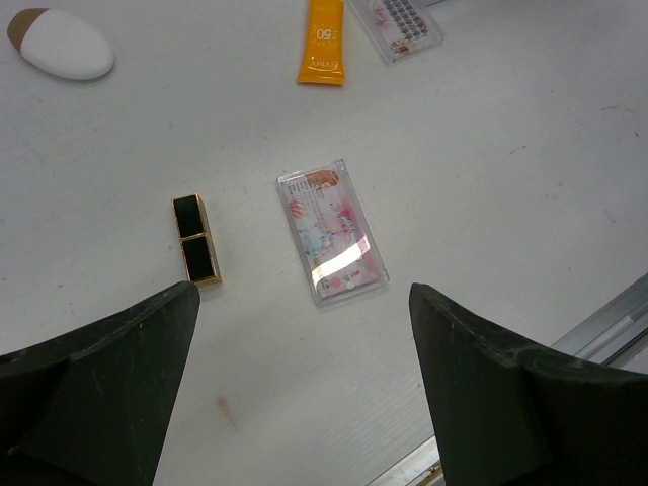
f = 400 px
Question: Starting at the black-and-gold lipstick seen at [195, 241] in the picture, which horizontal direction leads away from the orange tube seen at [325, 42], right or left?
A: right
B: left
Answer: B

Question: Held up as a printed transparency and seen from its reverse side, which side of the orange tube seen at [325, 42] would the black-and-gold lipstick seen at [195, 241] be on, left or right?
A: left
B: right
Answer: B

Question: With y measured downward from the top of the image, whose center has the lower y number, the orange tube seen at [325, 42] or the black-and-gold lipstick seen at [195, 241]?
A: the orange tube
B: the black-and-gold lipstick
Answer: A

